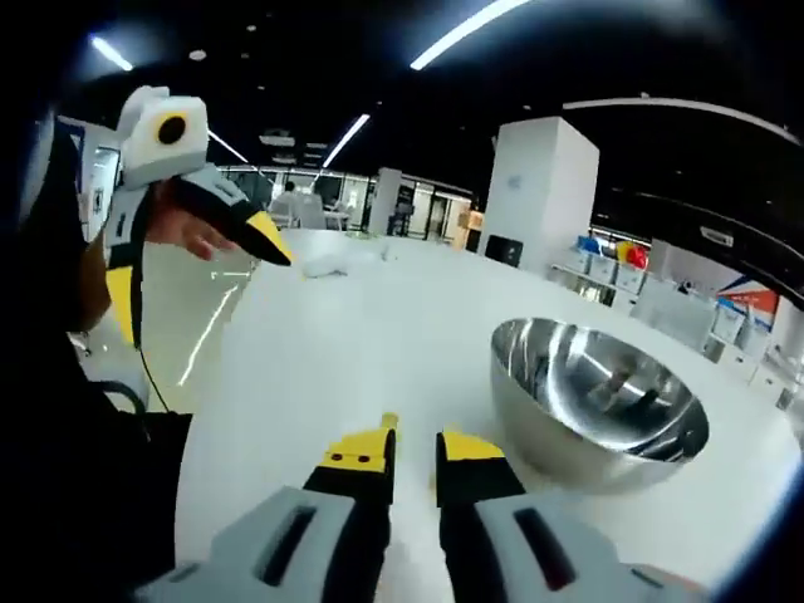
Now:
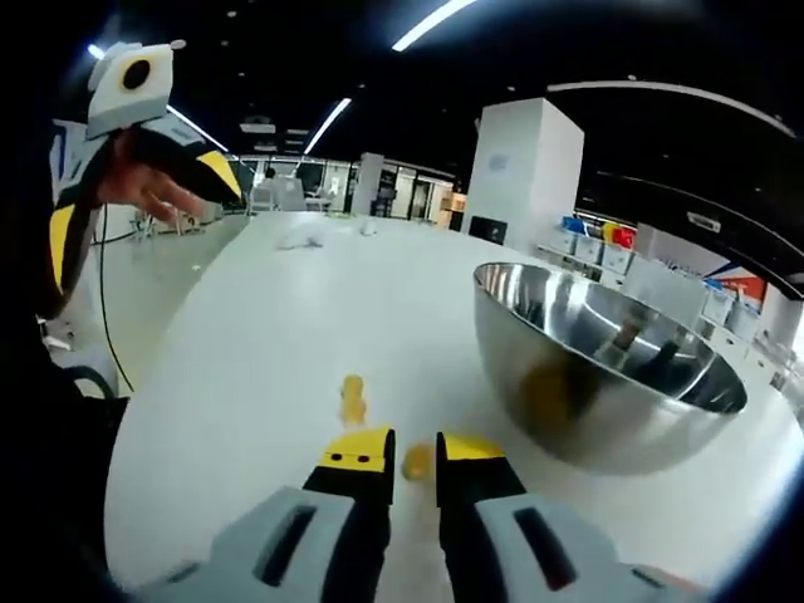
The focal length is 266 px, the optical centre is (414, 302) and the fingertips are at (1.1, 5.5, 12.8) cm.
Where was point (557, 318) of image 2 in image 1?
[558, 366]
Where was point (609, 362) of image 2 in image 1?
[600, 404]
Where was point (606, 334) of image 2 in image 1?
[599, 380]
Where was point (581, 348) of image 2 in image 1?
[577, 391]
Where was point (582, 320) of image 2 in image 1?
[580, 368]
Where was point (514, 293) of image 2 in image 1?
[523, 350]
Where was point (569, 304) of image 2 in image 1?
[570, 353]
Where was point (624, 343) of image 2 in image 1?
[615, 386]
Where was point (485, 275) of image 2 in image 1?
[501, 338]
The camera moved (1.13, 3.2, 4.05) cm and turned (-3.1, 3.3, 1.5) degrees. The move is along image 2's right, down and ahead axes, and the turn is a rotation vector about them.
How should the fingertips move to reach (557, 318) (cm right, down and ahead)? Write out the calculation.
In image 1: (558, 366)
Lens distortion: too large to triangulate
Estimated depth ~ 19.4 cm
Right of the camera ~ 11.6 cm
Down from the camera ~ 1.3 cm
Offset = (right, down, depth) - fingertips = (11.6, 1.3, 19.4) - (1.1, 5.5, 12.8) = (10.5, -4.2, 6.6) cm
If I closed now, would that point be between the fingertips? no
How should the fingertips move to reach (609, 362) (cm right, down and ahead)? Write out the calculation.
In image 1: (600, 404)
Lens distortion: too large to triangulate
Estimated depth ~ 15.6 cm
Right of the camera ~ 14.7 cm
Down from the camera ~ 4.5 cm
Offset = (right, down, depth) - fingertips = (14.7, 4.5, 15.6) - (1.1, 5.5, 12.8) = (13.6, -1.0, 2.8) cm
If I closed now, would that point be between the fingertips? no
